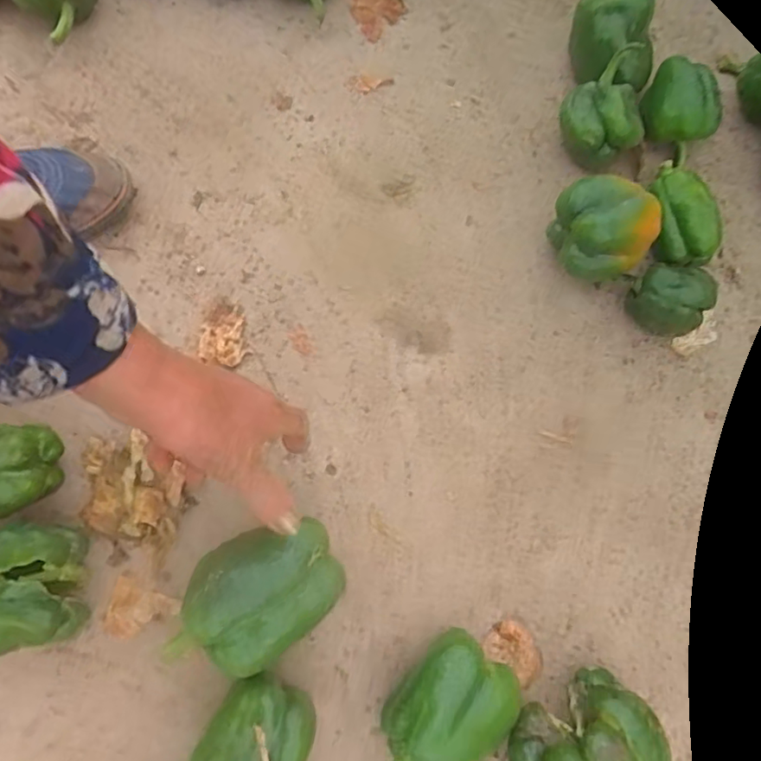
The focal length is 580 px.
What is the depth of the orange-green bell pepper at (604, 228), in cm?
45.4
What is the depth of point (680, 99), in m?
0.472
